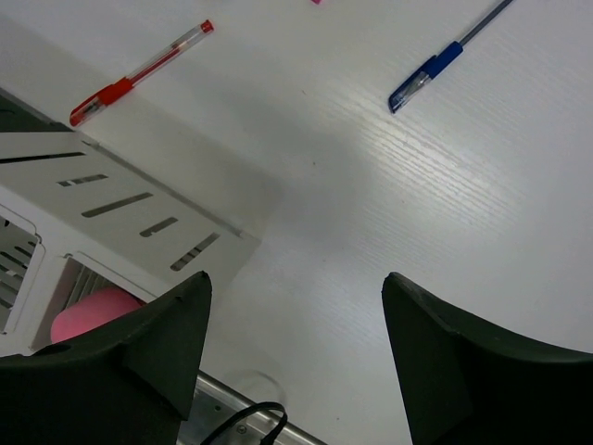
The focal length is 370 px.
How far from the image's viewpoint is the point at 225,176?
1.036 ft

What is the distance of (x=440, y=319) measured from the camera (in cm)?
9.4

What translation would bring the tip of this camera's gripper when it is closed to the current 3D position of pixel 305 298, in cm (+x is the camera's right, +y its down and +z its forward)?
(0.5, 4.5, 18.8)

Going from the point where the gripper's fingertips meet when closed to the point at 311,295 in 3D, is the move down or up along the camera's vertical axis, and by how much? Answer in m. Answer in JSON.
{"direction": "down", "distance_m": 0.041}

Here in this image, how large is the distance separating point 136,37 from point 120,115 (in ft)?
0.212

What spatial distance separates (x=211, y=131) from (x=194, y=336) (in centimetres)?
22.2

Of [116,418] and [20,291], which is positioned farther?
[20,291]

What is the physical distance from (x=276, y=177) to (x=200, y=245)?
0.090 m

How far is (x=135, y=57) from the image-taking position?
29.8 cm

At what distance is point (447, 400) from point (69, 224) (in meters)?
0.206

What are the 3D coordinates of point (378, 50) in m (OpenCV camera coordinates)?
(0.058, -0.135, 0.277)

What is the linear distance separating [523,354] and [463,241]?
0.259 m

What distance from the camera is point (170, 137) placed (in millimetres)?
313

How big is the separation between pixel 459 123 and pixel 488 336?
0.242 meters

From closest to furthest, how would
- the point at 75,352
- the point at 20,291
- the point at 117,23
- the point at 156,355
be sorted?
the point at 75,352 → the point at 156,355 → the point at 20,291 → the point at 117,23

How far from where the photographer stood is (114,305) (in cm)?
20.5

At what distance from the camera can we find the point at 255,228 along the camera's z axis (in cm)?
32.5

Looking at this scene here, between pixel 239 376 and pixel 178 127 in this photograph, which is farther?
pixel 239 376

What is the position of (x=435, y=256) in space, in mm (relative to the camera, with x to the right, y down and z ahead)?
(114, 25, 313)

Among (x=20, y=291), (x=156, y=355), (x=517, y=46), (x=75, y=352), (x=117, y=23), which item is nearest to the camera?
(x=75, y=352)

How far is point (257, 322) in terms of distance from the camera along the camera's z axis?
1.142 ft

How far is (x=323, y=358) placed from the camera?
1.149 ft

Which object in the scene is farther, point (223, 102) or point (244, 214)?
point (244, 214)

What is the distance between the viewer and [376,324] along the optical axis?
33.5 cm

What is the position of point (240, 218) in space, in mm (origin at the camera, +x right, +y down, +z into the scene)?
(-56, -8, 324)

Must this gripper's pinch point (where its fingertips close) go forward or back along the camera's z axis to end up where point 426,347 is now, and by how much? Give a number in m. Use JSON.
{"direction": "back", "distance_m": 0.050}

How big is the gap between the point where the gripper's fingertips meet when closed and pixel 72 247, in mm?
138
